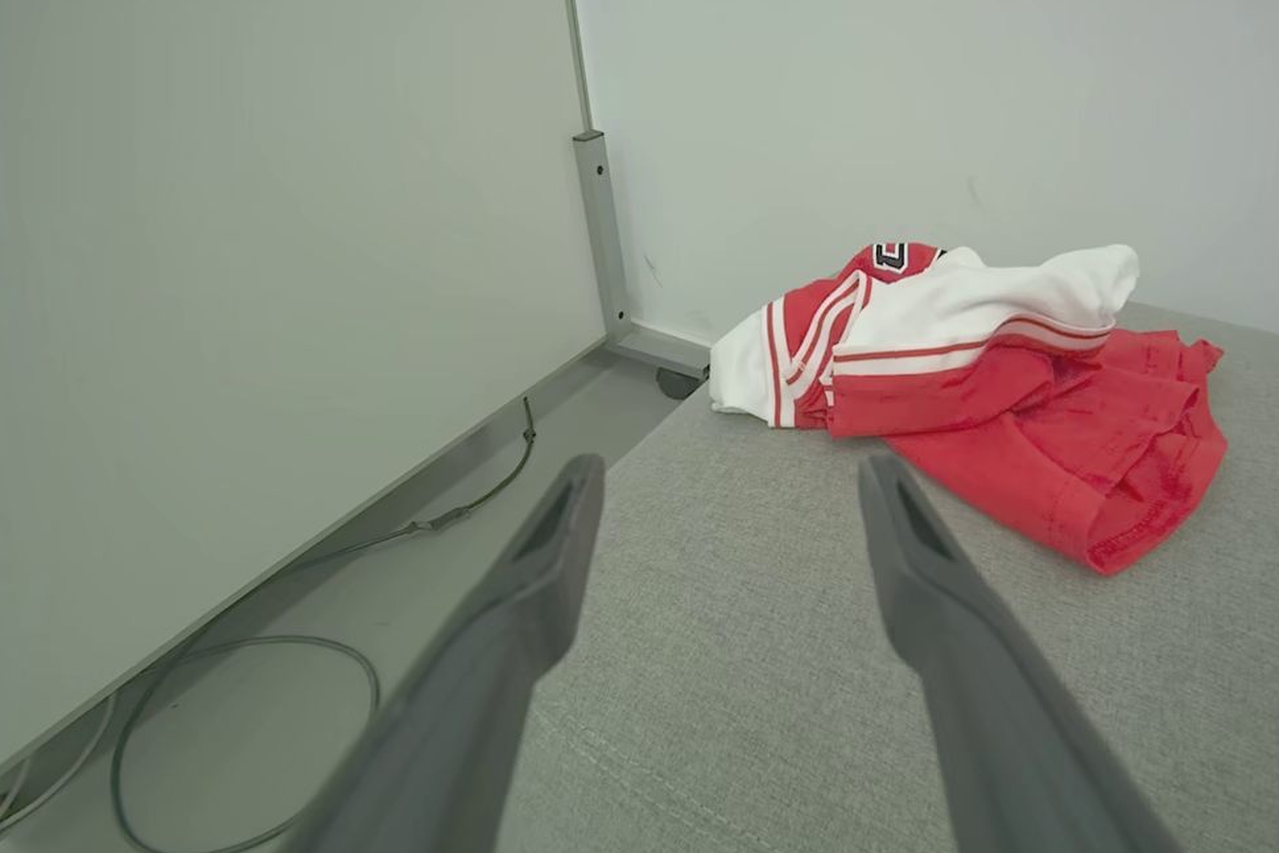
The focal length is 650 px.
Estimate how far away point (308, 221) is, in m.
0.60
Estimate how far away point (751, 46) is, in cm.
71.1
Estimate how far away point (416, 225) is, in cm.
69.6
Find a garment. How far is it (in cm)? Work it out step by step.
Location: (964, 357)
Endpoints: (817, 283), (1222, 455)
Span in pixels = √((1222 - 817)² + (455 - 283)²) = 440 px
Physical span ≈ 21.7 cm
Depth = focal length · physical span / span in pixels = 650 · 21.7 / 440 = 32.1 cm
